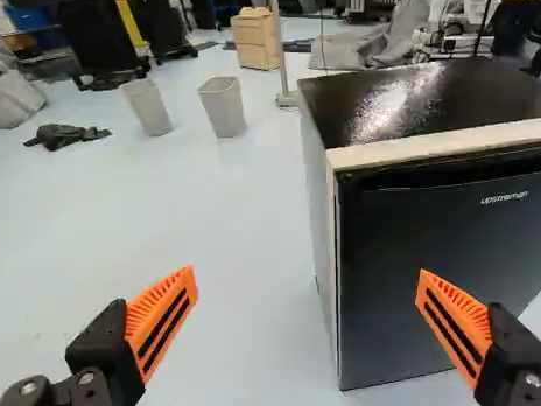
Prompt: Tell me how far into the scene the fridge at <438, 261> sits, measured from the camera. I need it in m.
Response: 0.434 m from the camera.

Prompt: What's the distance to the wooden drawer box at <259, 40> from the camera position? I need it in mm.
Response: Looks like 3330 mm.

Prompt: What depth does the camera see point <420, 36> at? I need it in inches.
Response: Roughly 84.9 in from the viewpoint.

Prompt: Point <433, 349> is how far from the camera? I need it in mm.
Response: It's 669 mm away.

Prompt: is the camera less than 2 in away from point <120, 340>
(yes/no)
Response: No

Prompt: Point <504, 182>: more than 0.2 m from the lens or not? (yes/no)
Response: Yes

